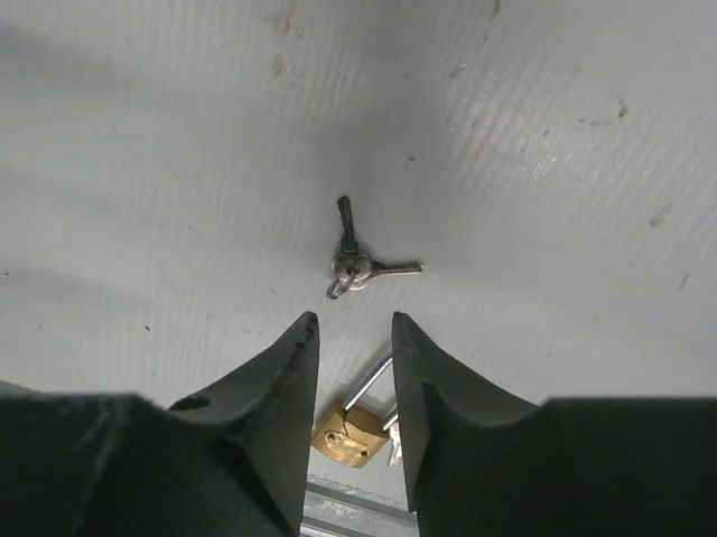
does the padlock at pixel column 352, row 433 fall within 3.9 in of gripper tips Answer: Yes
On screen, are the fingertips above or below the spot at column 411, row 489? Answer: Above
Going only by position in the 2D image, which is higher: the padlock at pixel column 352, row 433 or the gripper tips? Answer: The gripper tips
